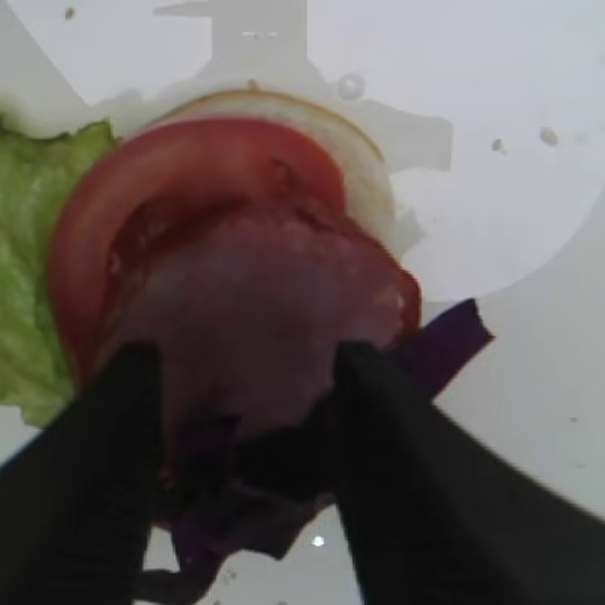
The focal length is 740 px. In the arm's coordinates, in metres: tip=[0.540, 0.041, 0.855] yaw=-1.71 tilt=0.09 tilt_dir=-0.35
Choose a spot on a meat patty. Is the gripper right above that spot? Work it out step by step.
Meat patty: pixel (274, 297)
Where the gripper would land: (246, 345)
Error right in the image: about 0.006 m
Error up in the image: about 0.009 m
Image right, in the arm's axes = (cos(yaw), sin(yaw)) = (cos(-1.71), sin(-1.71)) = (-0.139, -0.990)
Image up, in the arm's axes = (-sin(yaw), cos(yaw)) = (0.990, -0.139)
Move = error right * image right + error up * image up = 0.006 * (-0.139, -0.990) + 0.009 * (0.990, -0.139) = (0.008, -0.007) m
Target = tip + move = (0.540, 0.041) + (0.008, -0.007) = (0.548, 0.034) m
Distance to move = sqrt(0.008^2 + (-0.007)^2) = 0.011 m
Lined up (within 0.02 m)? 0.011 < 0.02, so yes
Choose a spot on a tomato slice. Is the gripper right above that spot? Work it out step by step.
Tomato slice: pixel (121, 200)
Where the gripper would land: (246, 345)
Error right in the image: about -0.023 m
Error up in the image: about 0.026 m
Image right, in the arm's axes = (cos(yaw), sin(yaw)) = (cos(-1.71), sin(-1.71)) = (-0.139, -0.990)
Image up, in the arm's axes = (-sin(yaw), cos(yaw)) = (0.990, -0.139)
Move = error right * image right + error up * image up = -0.023 * (-0.139, -0.990) + 0.026 * (0.990, -0.139) = (0.029, 0.019) m
Target = tip + move = (0.540, 0.041) + (0.029, 0.019) = (0.569, 0.060) m
Distance to move = sqrt(0.029^2 + 0.019^2) = 0.035 m
Lined up (within 0.02 m)? 0.035 >= 0.02, so no
